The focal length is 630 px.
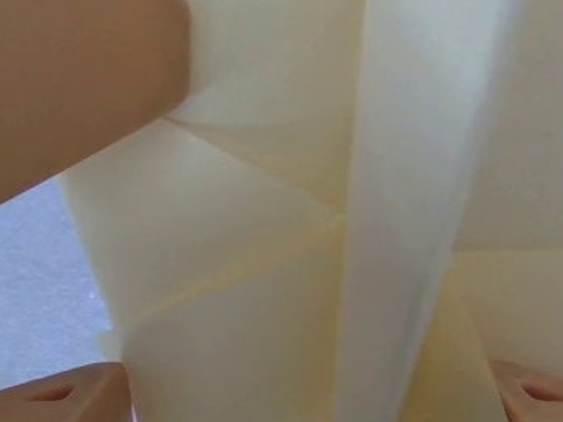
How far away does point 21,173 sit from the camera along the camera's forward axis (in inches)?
2.58

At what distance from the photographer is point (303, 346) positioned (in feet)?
0.35

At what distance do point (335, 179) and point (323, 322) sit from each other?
0.92 inches

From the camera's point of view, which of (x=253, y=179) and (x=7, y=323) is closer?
(x=253, y=179)

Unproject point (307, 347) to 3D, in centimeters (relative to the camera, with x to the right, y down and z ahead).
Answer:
(0.4, 2.2, 10.5)

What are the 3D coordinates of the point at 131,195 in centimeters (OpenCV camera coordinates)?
(-2.6, -0.3, 11.0)

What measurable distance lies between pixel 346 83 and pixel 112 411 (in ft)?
0.19

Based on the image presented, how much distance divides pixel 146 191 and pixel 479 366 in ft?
0.20

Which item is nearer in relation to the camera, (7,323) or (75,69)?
(75,69)

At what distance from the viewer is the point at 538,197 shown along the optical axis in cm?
9.3

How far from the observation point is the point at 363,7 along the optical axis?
0.307ft

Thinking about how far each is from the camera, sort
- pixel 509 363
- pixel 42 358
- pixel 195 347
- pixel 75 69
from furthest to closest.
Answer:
1. pixel 42 358
2. pixel 195 347
3. pixel 509 363
4. pixel 75 69

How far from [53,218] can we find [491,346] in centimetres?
9.2

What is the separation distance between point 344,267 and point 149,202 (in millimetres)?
35

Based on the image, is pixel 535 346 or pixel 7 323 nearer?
pixel 535 346

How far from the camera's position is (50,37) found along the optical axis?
0.07m

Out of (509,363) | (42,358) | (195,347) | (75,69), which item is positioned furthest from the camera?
(42,358)

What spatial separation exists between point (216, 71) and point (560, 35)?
5.1cm

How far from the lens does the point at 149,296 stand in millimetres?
113

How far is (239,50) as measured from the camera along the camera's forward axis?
0.10 metres

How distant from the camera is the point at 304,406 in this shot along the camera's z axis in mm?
108

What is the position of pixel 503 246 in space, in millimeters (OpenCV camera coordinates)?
(34, 5, 97)

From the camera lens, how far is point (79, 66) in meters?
0.07
